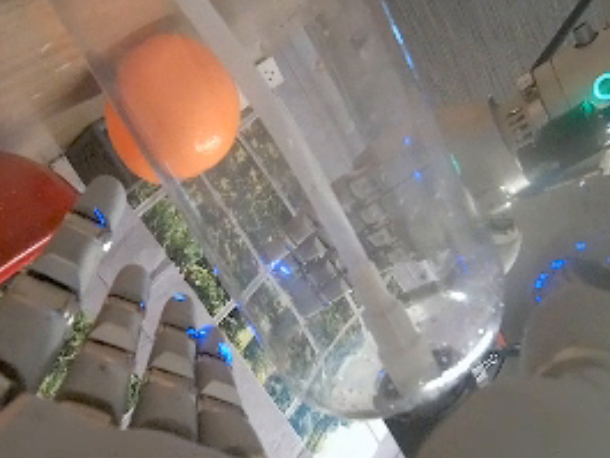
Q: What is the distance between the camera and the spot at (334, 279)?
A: About 12.3 cm
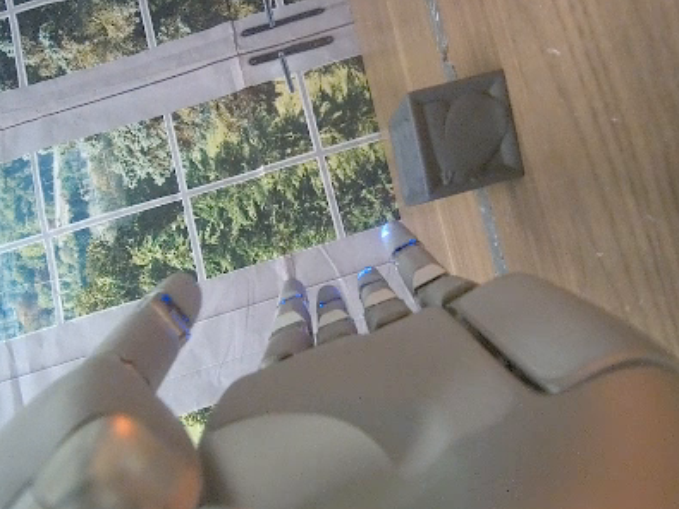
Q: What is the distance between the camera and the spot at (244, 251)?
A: About 53.0 cm
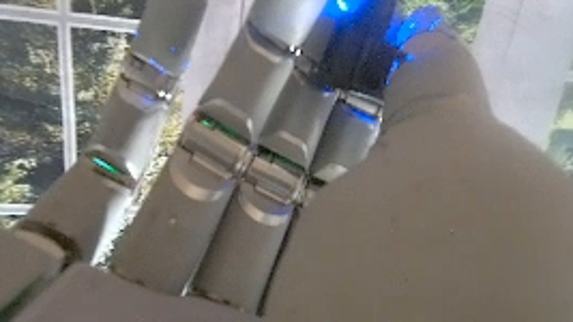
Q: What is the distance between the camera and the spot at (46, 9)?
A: About 46.9 cm
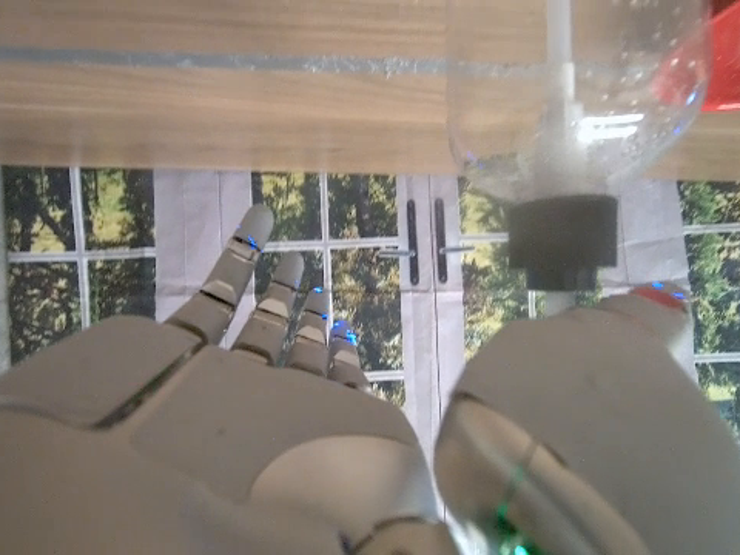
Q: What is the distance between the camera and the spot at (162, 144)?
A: About 46.1 cm
